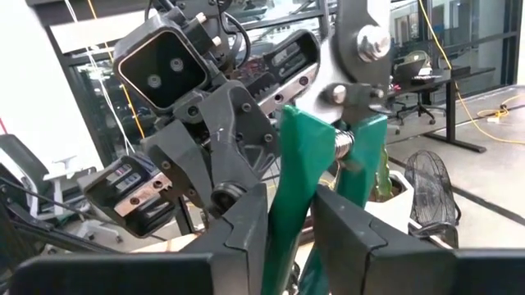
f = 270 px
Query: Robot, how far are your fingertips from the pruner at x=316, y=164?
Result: 0.019 m
